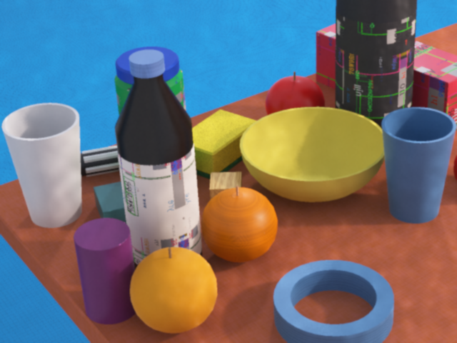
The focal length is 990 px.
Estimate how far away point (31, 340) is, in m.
1.853
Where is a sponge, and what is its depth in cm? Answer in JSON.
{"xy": [218, 142], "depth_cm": 109.0}
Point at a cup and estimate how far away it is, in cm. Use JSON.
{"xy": [416, 161], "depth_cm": 95.4}
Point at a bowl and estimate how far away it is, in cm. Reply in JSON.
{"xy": [313, 153], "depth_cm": 111.3}
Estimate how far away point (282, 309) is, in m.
0.862
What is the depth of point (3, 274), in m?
2.032
